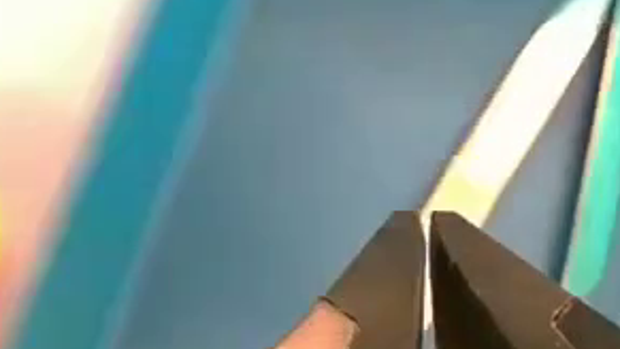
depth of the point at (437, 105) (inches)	8.0
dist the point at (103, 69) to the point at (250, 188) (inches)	2.1
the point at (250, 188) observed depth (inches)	7.8
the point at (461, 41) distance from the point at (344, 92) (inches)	1.6
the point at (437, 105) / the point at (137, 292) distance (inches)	3.9
